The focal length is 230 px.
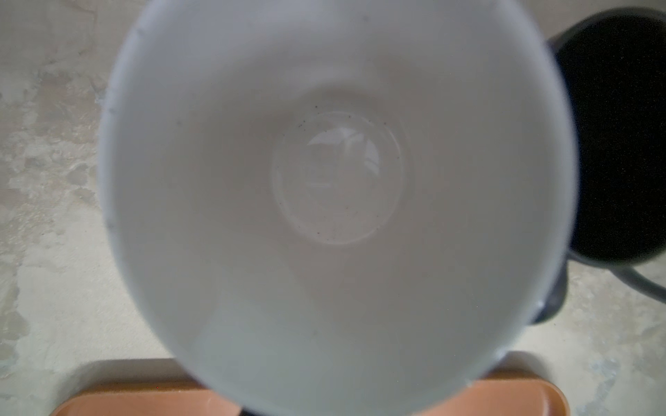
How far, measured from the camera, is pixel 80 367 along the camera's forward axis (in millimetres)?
165

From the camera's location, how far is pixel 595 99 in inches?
4.21

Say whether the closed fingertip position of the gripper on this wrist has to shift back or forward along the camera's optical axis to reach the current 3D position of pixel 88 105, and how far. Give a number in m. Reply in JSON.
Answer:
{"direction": "forward", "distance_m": 0.060}

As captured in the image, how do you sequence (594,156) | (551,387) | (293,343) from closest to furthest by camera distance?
(293,343) → (594,156) → (551,387)

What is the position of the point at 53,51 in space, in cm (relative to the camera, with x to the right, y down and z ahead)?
(-17.2, -9.1, 15.0)

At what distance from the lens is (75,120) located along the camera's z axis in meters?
0.154

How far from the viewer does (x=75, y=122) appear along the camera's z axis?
0.505 ft

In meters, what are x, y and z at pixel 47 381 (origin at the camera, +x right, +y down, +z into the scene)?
(-0.191, 0.120, 0.164)

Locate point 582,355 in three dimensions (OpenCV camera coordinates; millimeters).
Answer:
(219, 120, 194)

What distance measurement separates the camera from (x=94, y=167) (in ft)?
0.514

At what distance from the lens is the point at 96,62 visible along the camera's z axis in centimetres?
15.3

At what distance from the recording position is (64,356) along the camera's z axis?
0.163 m

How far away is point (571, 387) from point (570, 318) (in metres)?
0.056

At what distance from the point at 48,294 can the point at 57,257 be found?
25mm

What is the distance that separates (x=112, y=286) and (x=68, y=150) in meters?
0.091

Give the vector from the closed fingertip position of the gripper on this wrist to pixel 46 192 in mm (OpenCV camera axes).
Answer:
(-182, -56, 61)

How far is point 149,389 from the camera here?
15.9cm

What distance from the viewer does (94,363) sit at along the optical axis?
0.542 feet

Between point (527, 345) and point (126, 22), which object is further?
point (527, 345)

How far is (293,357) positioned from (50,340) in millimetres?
215

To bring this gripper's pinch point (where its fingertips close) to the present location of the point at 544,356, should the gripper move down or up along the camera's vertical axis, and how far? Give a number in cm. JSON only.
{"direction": "down", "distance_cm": 6.9}

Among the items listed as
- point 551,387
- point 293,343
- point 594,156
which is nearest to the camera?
point 293,343

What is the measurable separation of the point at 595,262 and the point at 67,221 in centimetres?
27.7

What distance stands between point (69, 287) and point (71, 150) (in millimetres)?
88

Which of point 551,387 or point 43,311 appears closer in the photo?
point 43,311

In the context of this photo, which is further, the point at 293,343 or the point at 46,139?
the point at 46,139

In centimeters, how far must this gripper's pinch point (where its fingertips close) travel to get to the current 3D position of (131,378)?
16.8
